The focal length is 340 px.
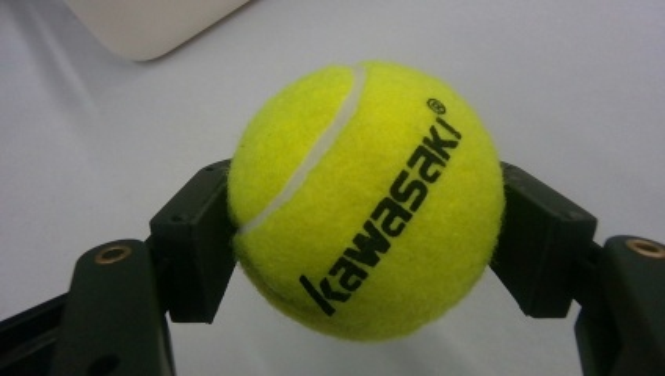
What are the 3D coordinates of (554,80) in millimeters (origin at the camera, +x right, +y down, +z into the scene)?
(144, -70, 218)

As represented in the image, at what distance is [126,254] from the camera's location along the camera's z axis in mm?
69

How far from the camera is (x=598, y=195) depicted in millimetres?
180

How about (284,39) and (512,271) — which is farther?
(284,39)

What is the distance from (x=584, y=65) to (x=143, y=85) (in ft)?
1.03

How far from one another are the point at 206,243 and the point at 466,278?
5.8cm

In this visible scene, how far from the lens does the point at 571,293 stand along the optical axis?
3.05 inches

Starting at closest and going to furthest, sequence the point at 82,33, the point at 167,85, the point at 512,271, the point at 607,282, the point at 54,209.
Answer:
1. the point at 607,282
2. the point at 512,271
3. the point at 54,209
4. the point at 167,85
5. the point at 82,33

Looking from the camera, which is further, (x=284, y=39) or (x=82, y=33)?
(x=82, y=33)

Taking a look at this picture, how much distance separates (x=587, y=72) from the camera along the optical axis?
0.715ft

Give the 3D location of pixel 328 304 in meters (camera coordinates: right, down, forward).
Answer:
(-0.001, 0.025, 0.073)

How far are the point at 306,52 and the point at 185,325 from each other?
0.20 m

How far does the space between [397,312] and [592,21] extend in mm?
277

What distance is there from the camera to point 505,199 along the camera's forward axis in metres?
0.09

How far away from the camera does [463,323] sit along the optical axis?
0.521 feet

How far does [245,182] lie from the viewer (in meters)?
0.08

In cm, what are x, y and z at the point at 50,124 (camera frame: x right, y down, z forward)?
(-21.1, -4.9, 25.4)

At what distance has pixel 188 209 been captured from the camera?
7.6 cm

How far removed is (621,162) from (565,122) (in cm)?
3.6

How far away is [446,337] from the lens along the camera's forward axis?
157 millimetres

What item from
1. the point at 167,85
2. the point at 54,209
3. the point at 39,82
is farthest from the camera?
the point at 39,82

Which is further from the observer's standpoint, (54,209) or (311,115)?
(54,209)

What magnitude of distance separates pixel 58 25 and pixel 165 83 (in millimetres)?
157
